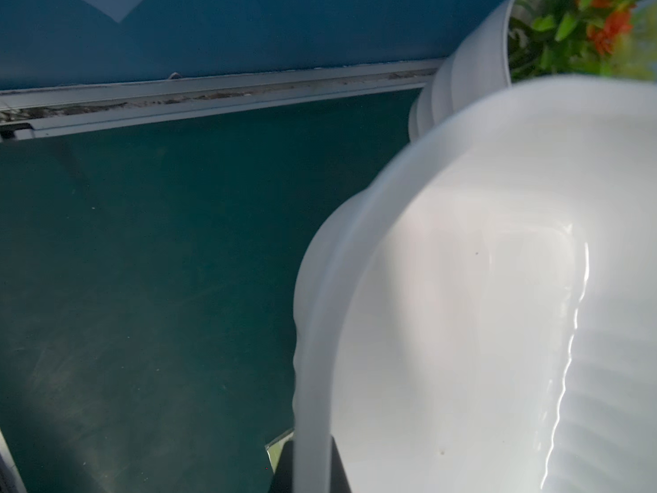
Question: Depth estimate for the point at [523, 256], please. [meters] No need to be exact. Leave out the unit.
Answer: 0.13

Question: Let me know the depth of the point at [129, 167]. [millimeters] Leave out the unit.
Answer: 215

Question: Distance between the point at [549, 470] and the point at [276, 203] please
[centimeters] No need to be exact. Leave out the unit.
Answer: 23

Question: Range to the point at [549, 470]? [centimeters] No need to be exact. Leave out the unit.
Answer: 13

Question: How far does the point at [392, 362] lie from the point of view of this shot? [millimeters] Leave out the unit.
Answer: 115

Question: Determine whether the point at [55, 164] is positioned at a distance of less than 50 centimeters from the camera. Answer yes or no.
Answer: Yes.

